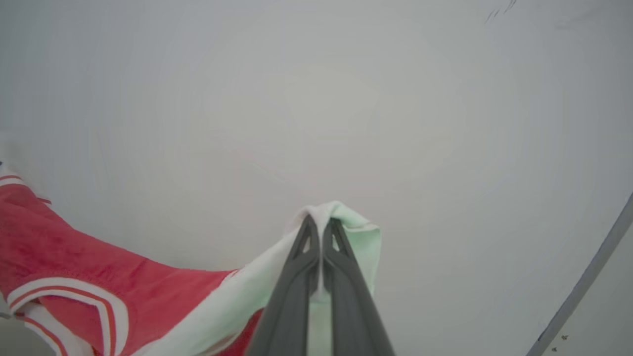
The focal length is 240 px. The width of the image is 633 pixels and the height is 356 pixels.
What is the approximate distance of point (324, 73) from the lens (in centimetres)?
39.3

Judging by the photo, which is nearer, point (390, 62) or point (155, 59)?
point (390, 62)

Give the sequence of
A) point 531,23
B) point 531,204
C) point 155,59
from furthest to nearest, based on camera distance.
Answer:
point 155,59 → point 531,204 → point 531,23

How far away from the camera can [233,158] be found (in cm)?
48.4

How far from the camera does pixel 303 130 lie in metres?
0.427

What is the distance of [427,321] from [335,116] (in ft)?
1.517

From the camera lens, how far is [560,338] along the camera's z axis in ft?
1.468

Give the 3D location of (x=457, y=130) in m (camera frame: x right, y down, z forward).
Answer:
(0.212, -0.071, 0.365)

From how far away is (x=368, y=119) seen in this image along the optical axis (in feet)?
1.289

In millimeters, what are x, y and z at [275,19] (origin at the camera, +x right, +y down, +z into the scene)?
(-65, -255, 389)

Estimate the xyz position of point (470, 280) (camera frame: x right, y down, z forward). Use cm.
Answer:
(29.0, 19.4, 45.6)

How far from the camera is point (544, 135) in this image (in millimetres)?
332

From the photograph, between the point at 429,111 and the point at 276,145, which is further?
the point at 276,145

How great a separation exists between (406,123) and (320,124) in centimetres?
13.7

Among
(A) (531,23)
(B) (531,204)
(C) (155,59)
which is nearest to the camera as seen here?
(A) (531,23)

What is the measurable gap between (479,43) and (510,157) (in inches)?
6.77

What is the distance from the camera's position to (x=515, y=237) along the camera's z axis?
0.409m

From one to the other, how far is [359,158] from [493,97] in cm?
20.7

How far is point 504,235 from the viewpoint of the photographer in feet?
1.359

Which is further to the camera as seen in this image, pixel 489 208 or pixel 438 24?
pixel 489 208

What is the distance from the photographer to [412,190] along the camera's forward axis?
417 millimetres

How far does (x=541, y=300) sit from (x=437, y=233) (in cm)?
22.3

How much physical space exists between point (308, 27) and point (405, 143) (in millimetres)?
238
